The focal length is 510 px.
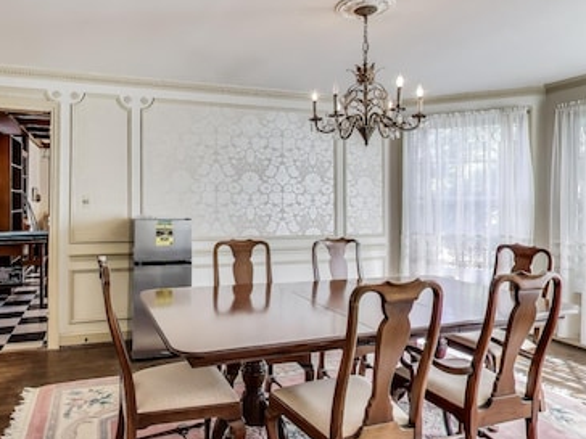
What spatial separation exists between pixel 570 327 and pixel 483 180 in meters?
1.56

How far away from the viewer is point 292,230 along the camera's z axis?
5150 mm

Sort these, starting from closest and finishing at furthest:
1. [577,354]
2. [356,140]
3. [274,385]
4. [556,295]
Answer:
[556,295] < [274,385] < [577,354] < [356,140]

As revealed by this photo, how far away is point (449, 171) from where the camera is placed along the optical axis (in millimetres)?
5095

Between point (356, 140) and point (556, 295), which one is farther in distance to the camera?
point (356, 140)

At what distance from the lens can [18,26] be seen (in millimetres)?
3319

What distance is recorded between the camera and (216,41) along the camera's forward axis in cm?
356

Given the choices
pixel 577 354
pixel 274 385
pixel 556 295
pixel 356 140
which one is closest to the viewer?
pixel 556 295

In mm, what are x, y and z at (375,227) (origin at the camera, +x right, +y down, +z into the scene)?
(897, 95, 5477)

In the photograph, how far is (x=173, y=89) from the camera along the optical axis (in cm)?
474

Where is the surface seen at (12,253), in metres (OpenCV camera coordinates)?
(-3.74, 0.46, 6.91)

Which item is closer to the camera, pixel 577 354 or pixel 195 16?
pixel 195 16

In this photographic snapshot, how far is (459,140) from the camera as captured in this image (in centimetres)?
503

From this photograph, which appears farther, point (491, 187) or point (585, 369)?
point (491, 187)

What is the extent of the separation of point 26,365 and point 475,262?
4.01 metres

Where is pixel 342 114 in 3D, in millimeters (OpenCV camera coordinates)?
(278, -579, 2894)

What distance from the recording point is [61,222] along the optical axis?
14.5 feet

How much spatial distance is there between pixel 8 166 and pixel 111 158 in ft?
12.6

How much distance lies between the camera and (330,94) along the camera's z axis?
5.18 metres

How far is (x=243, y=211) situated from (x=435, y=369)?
299 cm

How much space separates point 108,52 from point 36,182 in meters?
6.51

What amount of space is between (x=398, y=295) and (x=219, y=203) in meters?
3.41

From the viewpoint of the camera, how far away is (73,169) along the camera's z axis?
4.46 metres
